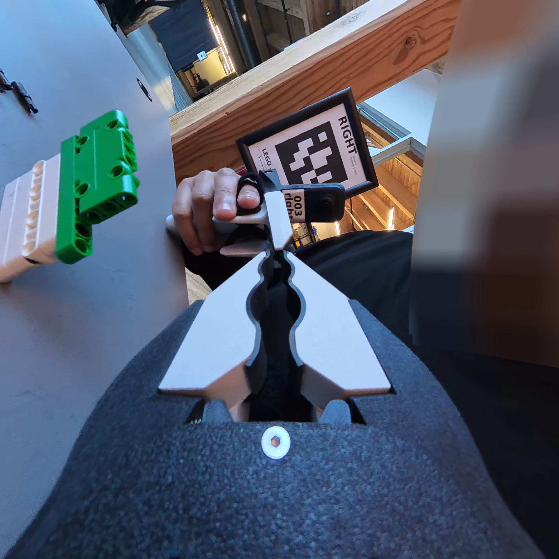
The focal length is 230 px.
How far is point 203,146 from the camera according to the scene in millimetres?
703

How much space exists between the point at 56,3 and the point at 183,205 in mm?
264

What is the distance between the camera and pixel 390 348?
0.249ft

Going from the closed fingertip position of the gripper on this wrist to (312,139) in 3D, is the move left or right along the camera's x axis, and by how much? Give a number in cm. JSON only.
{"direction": "right", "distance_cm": 8.6}

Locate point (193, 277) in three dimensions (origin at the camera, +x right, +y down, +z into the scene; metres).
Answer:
(-0.145, -0.004, 0.397)

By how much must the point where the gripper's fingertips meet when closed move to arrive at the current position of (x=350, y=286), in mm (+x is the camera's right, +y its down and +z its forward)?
(93, 23, 155)

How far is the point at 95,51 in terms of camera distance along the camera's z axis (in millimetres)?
287

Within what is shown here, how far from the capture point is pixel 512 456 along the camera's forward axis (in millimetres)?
182

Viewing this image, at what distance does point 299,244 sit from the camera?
14.537ft

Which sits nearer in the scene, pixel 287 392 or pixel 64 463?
pixel 64 463

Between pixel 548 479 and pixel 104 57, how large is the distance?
617 millimetres

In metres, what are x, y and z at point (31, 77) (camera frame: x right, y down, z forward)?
(-0.169, -0.137, 0.160)

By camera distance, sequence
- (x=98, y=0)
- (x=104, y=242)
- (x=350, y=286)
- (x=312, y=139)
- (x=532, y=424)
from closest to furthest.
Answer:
(x=104, y=242)
(x=532, y=424)
(x=350, y=286)
(x=312, y=139)
(x=98, y=0)

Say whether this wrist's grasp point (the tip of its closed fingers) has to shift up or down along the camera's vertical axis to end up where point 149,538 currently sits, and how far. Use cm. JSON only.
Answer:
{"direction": "down", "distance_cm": 5.6}

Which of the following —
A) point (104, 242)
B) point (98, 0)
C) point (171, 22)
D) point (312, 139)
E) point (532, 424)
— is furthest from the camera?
point (171, 22)

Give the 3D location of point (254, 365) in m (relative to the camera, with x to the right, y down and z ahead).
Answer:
(-0.007, 0.026, 0.071)

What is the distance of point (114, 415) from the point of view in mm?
58

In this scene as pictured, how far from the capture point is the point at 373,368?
0.070 m

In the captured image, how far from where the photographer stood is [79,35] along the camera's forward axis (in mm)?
262

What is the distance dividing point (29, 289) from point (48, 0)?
1.085 feet

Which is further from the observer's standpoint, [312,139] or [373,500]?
[312,139]

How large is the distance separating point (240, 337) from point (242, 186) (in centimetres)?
15.6

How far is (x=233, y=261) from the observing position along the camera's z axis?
1.165ft

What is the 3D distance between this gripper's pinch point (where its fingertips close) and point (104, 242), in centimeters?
11.6

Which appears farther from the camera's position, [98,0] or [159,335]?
[98,0]

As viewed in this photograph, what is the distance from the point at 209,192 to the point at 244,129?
2.029ft

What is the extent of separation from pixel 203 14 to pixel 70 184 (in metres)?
7.330
